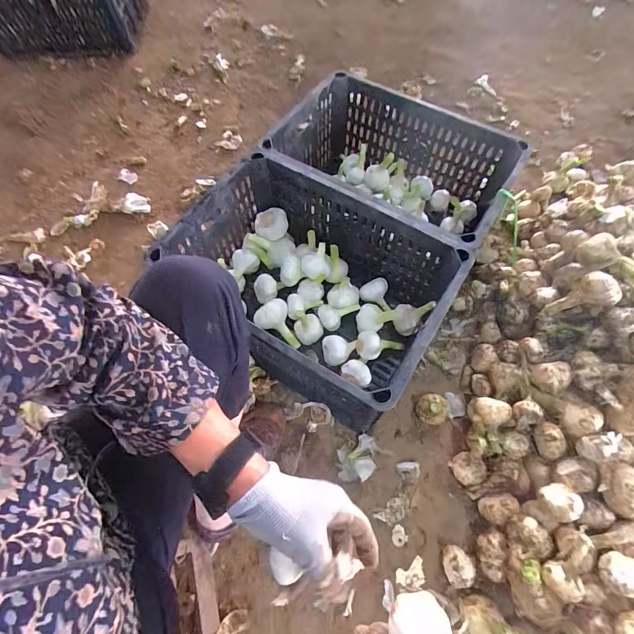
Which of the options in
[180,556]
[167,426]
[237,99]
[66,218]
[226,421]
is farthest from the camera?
[237,99]

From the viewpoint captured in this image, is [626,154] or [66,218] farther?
[626,154]

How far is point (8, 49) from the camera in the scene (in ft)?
3.211

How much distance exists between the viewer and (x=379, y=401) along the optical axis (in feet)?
1.497

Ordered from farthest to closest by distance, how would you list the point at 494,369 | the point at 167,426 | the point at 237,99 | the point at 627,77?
1. the point at 627,77
2. the point at 237,99
3. the point at 494,369
4. the point at 167,426

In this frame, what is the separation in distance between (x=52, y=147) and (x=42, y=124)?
0.346 ft

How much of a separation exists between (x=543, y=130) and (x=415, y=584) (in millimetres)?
1202

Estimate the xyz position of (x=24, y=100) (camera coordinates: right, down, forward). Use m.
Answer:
(-0.806, -0.598, 0.989)

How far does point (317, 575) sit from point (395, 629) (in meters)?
0.078

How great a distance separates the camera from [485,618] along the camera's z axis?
50.4 cm

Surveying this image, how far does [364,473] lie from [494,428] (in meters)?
0.227

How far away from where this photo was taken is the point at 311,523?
0.301 m

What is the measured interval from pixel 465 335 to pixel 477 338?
0.023 metres

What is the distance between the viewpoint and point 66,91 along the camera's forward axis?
969 millimetres

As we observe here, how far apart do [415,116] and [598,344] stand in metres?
0.550

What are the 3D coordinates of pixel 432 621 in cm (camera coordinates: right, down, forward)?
(7.9, 20.7, 24.3)

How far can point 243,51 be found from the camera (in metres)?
0.959

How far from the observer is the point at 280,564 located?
312 millimetres

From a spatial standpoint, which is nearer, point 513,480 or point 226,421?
point 226,421

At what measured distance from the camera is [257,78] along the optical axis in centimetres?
97.2

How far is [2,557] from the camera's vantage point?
18.9cm

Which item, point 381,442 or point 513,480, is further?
point 381,442

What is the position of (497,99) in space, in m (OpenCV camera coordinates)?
(0.540, -0.650, 1.072)
